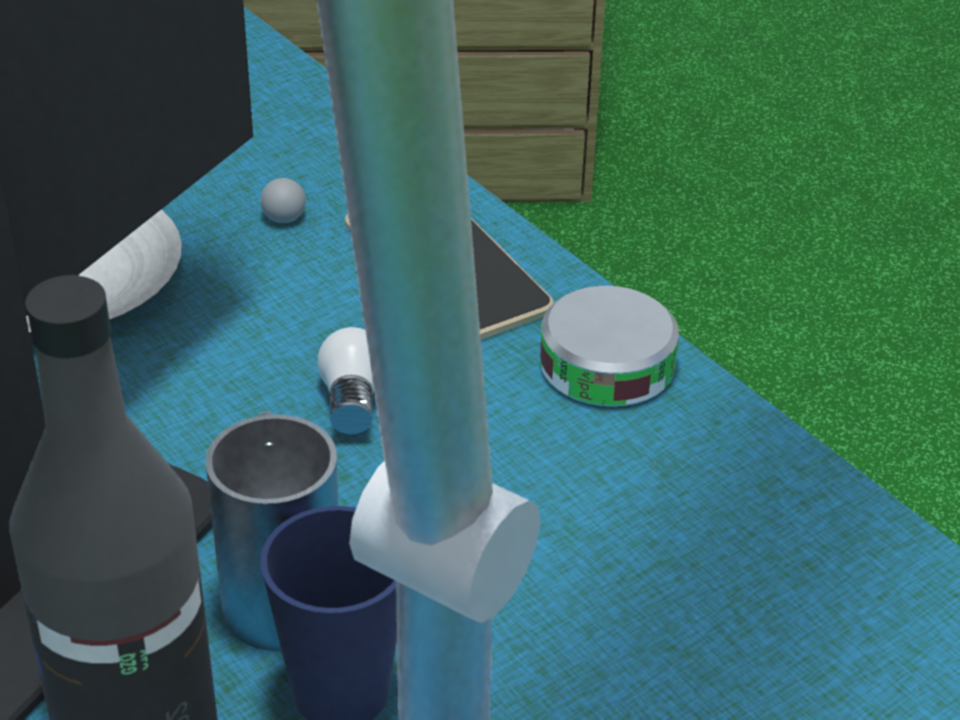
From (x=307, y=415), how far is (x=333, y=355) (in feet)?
0.136

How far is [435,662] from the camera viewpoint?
74.9 cm

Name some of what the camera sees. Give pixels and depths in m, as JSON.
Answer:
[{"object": "bulb", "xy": [348, 380], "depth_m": 1.055}, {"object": "mug", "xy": [248, 523], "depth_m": 0.876}]

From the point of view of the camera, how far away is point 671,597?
96.9 centimetres

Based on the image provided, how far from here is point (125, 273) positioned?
117.9cm

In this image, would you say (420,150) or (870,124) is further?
(870,124)

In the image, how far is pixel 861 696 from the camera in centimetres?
91.8

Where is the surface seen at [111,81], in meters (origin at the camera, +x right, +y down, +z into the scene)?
(-0.190, -0.144, 0.917)

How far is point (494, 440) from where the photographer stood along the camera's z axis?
1065 millimetres

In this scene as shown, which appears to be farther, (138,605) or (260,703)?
(260,703)

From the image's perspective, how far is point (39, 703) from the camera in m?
0.902

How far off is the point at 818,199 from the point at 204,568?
5.723ft

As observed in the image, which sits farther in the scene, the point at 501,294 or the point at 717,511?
the point at 501,294

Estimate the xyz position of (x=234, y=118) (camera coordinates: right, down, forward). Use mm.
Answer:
(-143, -140, 1031)

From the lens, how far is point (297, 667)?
86.8 centimetres

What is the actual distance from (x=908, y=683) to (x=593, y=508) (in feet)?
0.666

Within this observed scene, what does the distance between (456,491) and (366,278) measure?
0.364 feet

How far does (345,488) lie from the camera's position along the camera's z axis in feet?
3.382
